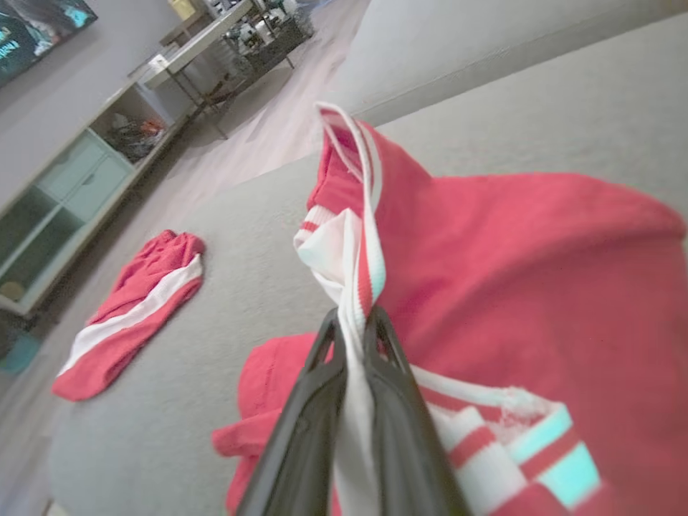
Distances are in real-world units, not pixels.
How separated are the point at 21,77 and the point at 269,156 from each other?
5.449 ft

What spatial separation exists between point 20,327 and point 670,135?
2281 millimetres

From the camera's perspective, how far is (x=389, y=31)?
0.691 meters

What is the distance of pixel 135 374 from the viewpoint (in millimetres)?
383

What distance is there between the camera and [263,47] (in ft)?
8.951

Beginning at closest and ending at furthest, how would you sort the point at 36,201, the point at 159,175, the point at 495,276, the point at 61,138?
the point at 495,276
the point at 36,201
the point at 61,138
the point at 159,175

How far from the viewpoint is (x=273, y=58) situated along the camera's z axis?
2713mm

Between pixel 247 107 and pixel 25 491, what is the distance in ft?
7.374

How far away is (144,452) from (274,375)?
18.0cm

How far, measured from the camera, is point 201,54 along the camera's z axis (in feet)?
10.188

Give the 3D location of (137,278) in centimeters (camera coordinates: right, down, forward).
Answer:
(-25.8, 2.6, 44.3)

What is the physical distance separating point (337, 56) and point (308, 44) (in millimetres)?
713

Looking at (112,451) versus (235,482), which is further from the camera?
(112,451)

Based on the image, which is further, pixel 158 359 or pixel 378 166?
pixel 158 359

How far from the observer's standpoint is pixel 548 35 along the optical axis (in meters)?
0.472

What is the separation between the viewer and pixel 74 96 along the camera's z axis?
2283 mm

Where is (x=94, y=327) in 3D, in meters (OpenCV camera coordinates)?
(-0.305, 0.086, 0.428)

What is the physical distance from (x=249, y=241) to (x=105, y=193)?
6.835 ft

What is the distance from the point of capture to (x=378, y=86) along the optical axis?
608 millimetres

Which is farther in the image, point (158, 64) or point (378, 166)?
point (158, 64)

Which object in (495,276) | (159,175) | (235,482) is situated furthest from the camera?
(159,175)

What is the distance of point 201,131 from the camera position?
8.782 ft

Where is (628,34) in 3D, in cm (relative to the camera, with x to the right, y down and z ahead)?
(25.7, -20.3, 32.0)
